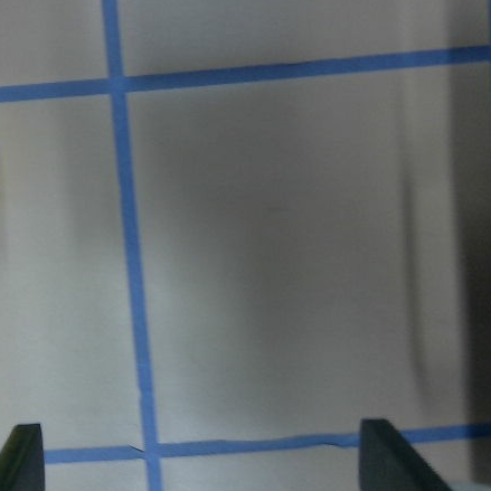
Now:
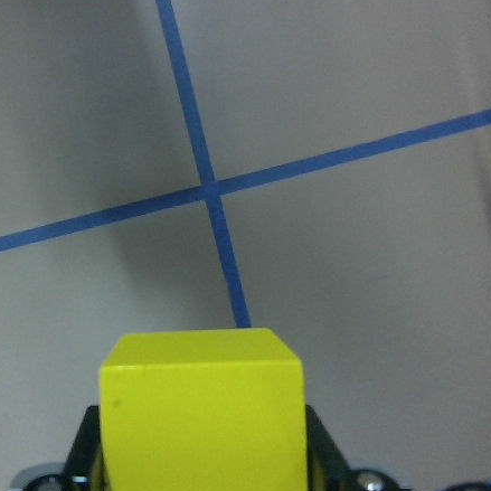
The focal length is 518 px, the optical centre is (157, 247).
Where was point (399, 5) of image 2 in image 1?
out of view
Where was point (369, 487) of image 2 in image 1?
on the gripper
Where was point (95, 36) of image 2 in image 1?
out of view
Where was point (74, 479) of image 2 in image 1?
on the gripper
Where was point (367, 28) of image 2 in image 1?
out of view
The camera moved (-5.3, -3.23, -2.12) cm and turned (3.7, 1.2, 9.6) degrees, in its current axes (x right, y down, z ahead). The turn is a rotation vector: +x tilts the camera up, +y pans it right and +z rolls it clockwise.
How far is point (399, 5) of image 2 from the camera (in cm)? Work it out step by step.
Match in image 1: out of view, so can't triangulate
Depth by eye ≈ 34.5 cm
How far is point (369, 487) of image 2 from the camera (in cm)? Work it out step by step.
Match in image 1: it moves with the camera, so can't triangulate
Depth by eye ≈ 10.7 cm
